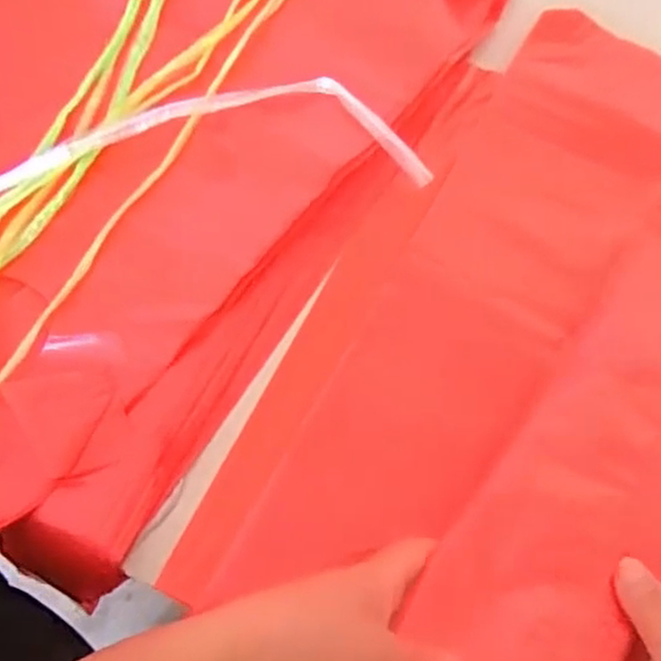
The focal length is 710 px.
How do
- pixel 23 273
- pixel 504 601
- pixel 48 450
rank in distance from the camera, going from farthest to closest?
pixel 23 273 > pixel 48 450 > pixel 504 601

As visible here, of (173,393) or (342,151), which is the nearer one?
(173,393)

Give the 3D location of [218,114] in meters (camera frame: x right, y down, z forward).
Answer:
(-0.075, -0.139, 0.500)

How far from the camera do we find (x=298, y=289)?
1.558 ft

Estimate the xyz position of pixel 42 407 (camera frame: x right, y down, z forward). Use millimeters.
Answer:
(-172, 48, 421)

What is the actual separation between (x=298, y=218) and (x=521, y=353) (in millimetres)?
167

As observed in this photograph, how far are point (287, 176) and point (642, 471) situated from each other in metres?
0.284

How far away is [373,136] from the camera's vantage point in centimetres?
50.3

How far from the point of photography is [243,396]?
450mm

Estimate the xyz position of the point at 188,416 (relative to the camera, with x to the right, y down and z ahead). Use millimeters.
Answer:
(-88, 56, 437)

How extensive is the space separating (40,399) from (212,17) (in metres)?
0.289

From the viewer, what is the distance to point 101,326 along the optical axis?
0.447 metres

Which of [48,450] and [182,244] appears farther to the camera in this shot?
[182,244]

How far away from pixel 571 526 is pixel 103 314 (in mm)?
303

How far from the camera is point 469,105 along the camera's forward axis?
0.526 metres

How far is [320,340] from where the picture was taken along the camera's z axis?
1.529 feet

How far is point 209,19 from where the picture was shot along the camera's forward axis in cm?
52.9

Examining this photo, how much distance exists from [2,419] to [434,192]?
31.4 cm

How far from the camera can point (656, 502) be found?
0.377 m

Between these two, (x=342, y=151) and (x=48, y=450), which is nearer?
(x=48, y=450)

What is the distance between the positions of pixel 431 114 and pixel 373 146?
56 millimetres

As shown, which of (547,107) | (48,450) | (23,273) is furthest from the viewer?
(547,107)

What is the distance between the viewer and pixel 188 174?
48.0 cm
